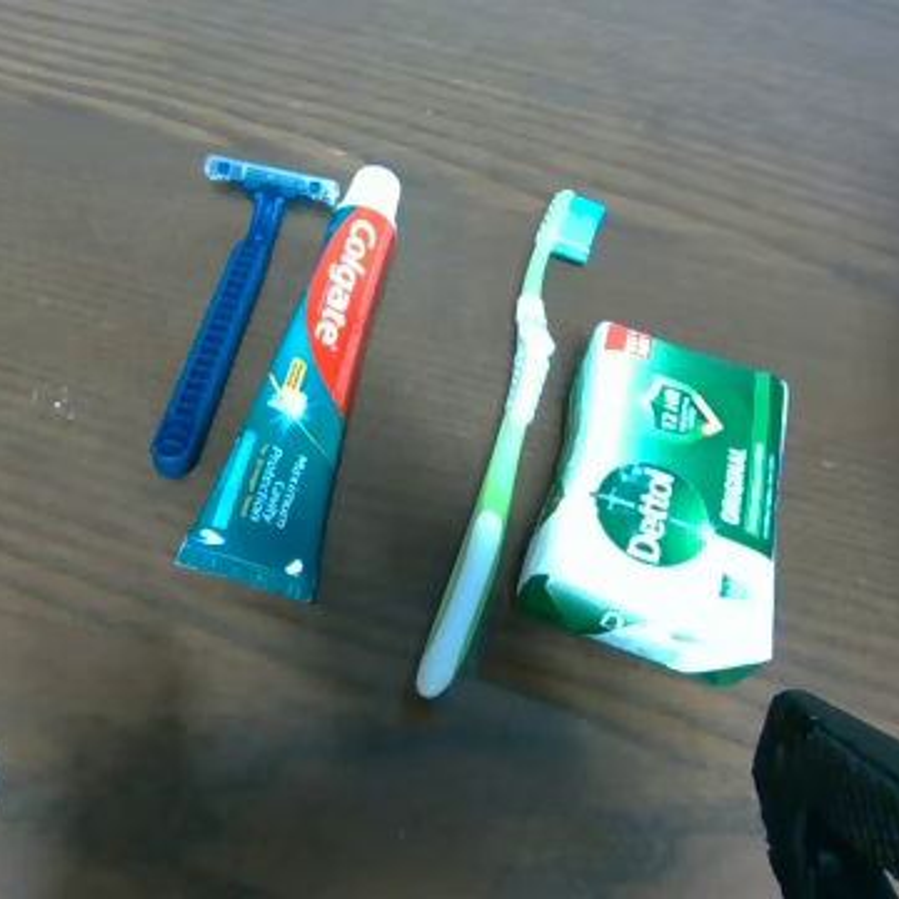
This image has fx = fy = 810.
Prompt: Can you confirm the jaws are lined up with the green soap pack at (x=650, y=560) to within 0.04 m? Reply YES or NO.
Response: NO

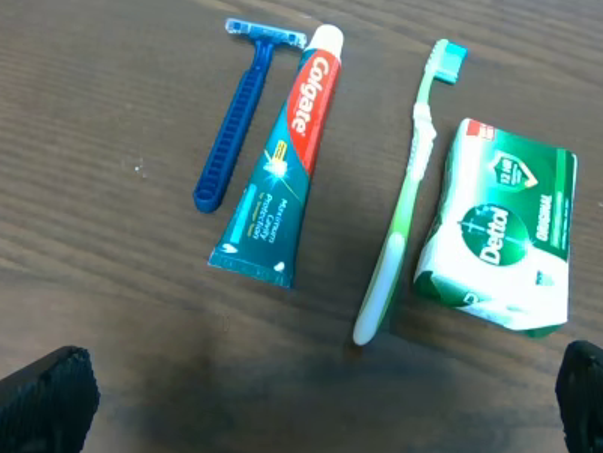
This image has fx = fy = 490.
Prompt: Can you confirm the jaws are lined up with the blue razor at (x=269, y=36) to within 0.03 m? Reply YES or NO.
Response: NO

